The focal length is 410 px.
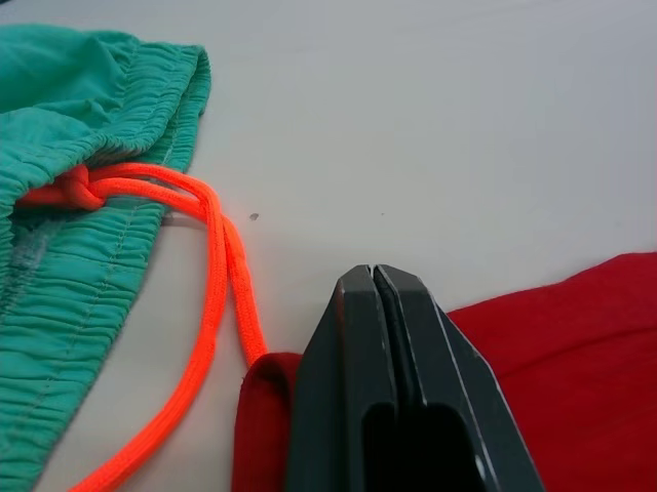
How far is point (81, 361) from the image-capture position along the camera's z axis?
9.4 centimetres

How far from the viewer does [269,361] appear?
83 mm

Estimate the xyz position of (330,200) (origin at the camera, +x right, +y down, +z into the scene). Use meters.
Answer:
(0.000, -0.015, 0.133)

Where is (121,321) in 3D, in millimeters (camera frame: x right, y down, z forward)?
(-53, 19, 102)

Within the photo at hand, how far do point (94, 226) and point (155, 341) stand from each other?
4.1 cm

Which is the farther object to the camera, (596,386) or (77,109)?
(77,109)

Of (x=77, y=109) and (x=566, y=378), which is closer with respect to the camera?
(x=566, y=378)

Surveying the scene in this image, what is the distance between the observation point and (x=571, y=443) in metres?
0.07

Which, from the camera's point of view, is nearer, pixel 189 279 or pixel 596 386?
pixel 596 386

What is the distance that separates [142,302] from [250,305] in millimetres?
30

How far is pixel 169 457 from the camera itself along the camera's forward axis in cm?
8.3

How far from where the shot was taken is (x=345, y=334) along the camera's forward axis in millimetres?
64

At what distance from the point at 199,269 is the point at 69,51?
0.11m

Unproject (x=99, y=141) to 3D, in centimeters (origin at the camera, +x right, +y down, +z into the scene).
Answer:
(-6.9, -3.1, 11.9)

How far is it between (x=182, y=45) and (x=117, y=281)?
114mm

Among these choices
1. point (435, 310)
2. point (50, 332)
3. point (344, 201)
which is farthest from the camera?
point (344, 201)

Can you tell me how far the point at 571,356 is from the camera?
8.3 cm

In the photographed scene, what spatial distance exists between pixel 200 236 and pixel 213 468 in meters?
0.07

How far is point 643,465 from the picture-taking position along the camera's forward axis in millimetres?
72

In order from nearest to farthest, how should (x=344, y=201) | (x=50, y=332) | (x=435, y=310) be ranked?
(x=435, y=310), (x=50, y=332), (x=344, y=201)

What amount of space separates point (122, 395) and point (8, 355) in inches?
1.07

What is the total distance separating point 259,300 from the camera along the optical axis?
0.11 metres

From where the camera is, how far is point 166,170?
0.13 m
